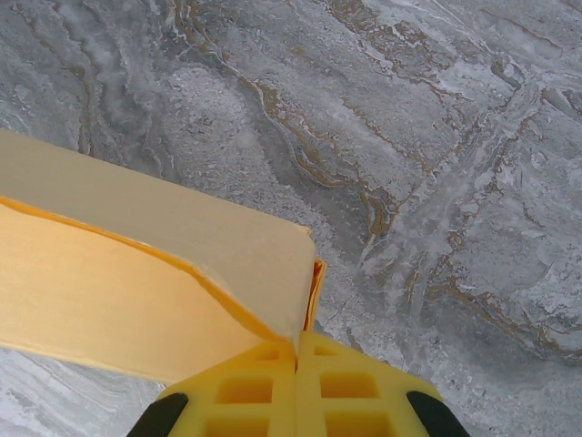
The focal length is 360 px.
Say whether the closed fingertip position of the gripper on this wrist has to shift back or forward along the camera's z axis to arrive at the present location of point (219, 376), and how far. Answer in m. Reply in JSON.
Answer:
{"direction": "back", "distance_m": 0.023}

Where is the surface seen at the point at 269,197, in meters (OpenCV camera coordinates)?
(-0.013, -0.013, 0.212)

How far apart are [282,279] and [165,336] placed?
31 millimetres

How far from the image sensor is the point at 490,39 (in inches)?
10.15

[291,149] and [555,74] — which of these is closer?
[291,149]

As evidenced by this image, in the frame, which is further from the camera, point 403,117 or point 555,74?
point 555,74

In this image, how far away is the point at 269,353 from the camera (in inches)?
3.20

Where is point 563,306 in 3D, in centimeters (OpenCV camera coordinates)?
(16.5, 5.3, 21.3)

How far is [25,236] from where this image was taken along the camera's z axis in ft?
0.272

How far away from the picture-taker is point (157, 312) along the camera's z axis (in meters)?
0.084

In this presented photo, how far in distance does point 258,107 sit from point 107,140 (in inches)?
3.67

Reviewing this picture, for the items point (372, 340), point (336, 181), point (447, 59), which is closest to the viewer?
point (372, 340)

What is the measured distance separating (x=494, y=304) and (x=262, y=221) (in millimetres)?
178

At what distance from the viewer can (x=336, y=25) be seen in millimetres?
247

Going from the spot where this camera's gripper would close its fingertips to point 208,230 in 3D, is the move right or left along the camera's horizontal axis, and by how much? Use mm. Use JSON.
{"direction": "left", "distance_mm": 22}

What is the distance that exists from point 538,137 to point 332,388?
0.820 feet

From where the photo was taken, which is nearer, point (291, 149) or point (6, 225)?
point (6, 225)

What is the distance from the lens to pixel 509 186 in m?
0.230

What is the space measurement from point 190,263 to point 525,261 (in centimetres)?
21.6

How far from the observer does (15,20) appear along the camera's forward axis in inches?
8.82

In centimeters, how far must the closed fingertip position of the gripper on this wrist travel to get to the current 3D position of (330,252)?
11.7

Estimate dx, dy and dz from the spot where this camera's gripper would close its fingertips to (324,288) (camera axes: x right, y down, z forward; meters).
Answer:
(0.017, 0.004, 0.109)

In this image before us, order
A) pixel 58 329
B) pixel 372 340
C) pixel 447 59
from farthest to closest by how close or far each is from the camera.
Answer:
pixel 447 59 > pixel 372 340 > pixel 58 329

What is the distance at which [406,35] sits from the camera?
25.1 cm

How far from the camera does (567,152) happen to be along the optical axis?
241 millimetres

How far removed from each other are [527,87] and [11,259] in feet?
1.004

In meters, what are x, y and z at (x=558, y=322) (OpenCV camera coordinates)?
(0.160, 0.062, 0.210)
